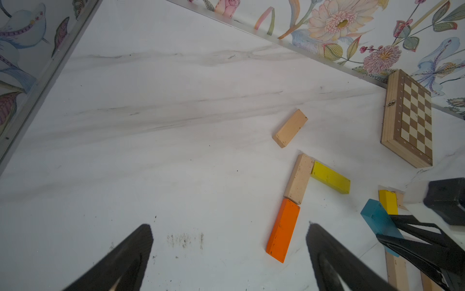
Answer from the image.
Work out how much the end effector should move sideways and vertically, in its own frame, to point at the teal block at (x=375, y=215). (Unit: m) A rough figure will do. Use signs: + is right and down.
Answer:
[+0.21, +0.10]
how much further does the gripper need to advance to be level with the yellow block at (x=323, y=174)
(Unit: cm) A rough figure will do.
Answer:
20
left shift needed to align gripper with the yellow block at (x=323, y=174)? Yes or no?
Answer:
No.
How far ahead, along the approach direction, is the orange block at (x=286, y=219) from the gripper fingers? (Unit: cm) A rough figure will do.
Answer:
13
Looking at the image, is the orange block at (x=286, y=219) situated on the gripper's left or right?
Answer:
right
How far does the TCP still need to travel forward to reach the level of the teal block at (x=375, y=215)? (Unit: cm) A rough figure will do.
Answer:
10
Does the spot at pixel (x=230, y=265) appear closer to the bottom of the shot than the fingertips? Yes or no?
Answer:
Yes.
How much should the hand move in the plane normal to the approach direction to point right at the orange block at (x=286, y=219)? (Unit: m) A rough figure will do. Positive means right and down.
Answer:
[+0.10, +0.15]
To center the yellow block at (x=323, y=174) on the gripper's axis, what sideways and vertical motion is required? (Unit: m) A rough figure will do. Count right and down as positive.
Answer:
[+0.18, +0.11]
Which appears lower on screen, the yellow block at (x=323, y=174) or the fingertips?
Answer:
The fingertips.
